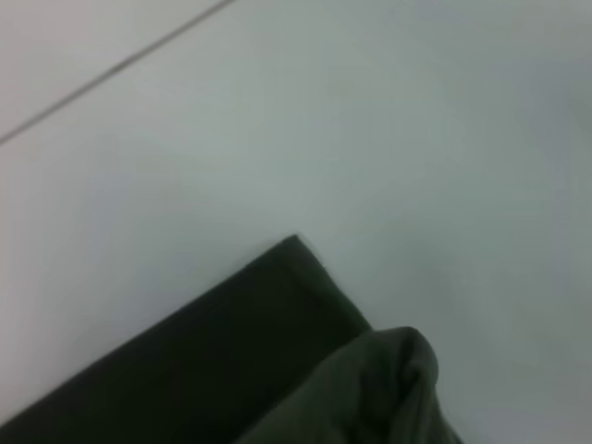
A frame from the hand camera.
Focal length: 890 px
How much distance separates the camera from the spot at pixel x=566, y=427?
Approximately 14.2 inches

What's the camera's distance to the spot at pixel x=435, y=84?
Approximately 16.8 inches

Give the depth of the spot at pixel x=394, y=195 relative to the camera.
Approximately 15.8 inches

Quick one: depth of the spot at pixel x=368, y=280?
Approximately 15.1 inches

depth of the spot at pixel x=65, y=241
Approximately 15.0 inches

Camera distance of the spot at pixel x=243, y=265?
Approximately 15.0 inches

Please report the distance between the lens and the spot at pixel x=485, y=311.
Approximately 14.9 inches

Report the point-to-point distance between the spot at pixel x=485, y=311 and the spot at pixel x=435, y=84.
Approximately 4.5 inches

